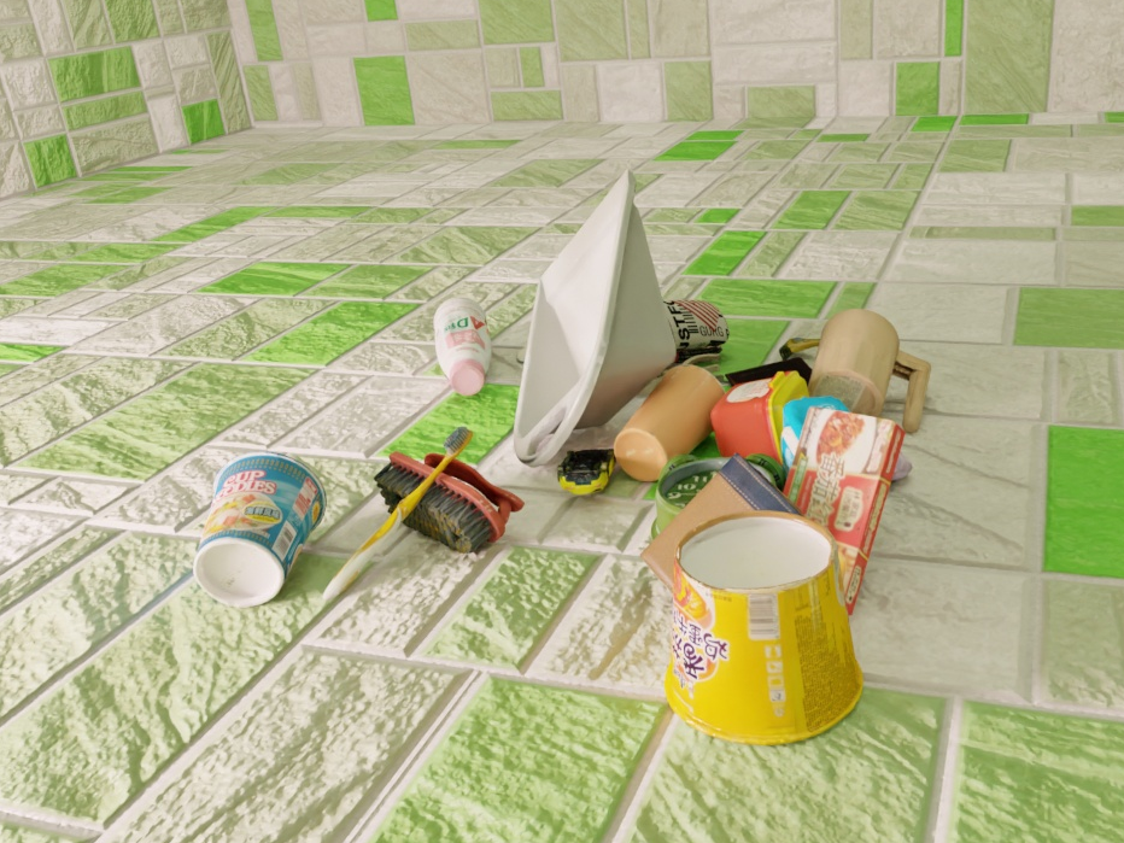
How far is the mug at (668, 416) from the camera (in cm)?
109.5
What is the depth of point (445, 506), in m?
0.961
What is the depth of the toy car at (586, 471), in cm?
105.8
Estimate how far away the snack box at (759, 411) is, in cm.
108.8
